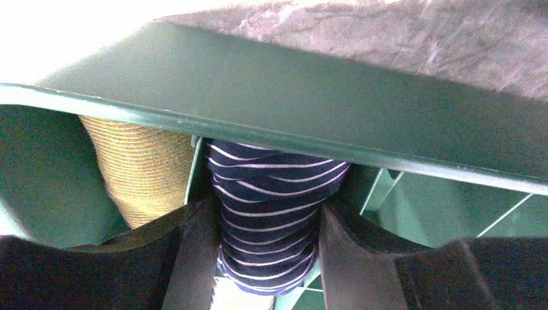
> Tell me which of the surface at (499, 103) and the surface at (329, 268) is more distant from the lens.
the surface at (499, 103)
> Let me know the depth of the surface at (519, 70).
approx. 14.1 centimetres
> depth check: the surface at (517, 92) vs the surface at (102, 75), which is farther
the surface at (517, 92)
> How far away from the viewer does the surface at (45, 154) sit?
approx. 10.0 centimetres
> How distant is the surface at (519, 70) from the surface at (102, 75)?
approx. 18.3 centimetres
> Could you estimate how far the surface at (432, 146) is from the camera?
approx. 8.0 centimetres
> Report the point-to-point distance between the surface at (432, 146) and the surface at (329, 268).
approx. 5.7 centimetres
